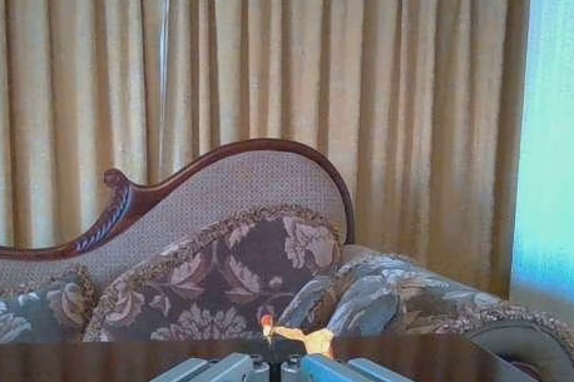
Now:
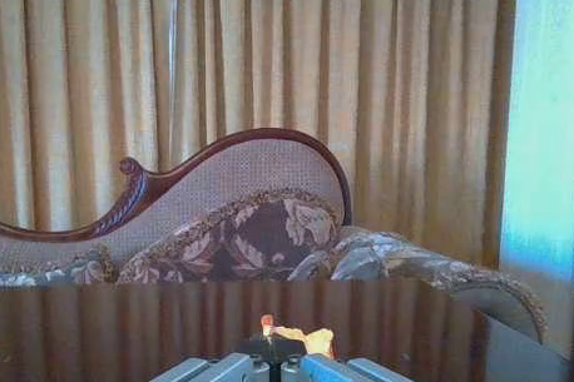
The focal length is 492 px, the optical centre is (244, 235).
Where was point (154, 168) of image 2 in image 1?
[142, 180]
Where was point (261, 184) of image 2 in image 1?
[257, 200]
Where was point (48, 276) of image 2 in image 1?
[20, 299]
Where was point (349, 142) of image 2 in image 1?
[350, 154]
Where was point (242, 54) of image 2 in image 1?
[238, 60]
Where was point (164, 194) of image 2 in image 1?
[152, 209]
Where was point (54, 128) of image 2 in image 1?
[36, 136]
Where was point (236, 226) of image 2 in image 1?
[229, 246]
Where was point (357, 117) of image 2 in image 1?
[359, 127]
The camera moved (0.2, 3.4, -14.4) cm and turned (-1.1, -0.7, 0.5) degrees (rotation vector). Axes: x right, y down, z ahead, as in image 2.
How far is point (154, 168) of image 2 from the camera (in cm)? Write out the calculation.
In image 1: (142, 180)
Lens distortion: small
With the camera's turn undone = (142, 180) rotated by (1.1, 0.7, -0.5) degrees = (148, 171)
Shift in x = 148 - 154 = -6 px, too small to triangulate
Estimated depth ≈ 222.3 cm
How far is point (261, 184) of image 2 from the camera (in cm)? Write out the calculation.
In image 1: (257, 200)
Lens distortion: small
With the camera's turn undone = (257, 200) rotated by (1.1, 0.7, -0.5) degrees = (263, 190)
Shift in y = 190 - 184 = 6 px, too small to triangulate
Estimated depth ≈ 171.8 cm
